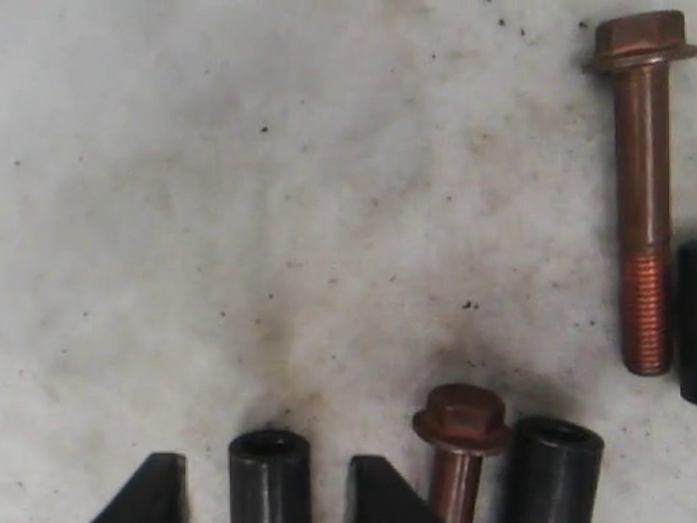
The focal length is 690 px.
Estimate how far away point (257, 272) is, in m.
0.148
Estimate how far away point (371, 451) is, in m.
0.157
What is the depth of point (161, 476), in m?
0.106
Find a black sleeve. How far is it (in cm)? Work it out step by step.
Location: (271, 519)
Opposite edges: (230, 522), (311, 520)
Apparent size = √((311 - 230)² + (522 - 520)²) = 81 px
Physical size ≈ 1.7 cm
Distance = focal length · physical size / apparent size = 690 · 1.7 / 81 = 14.5 cm
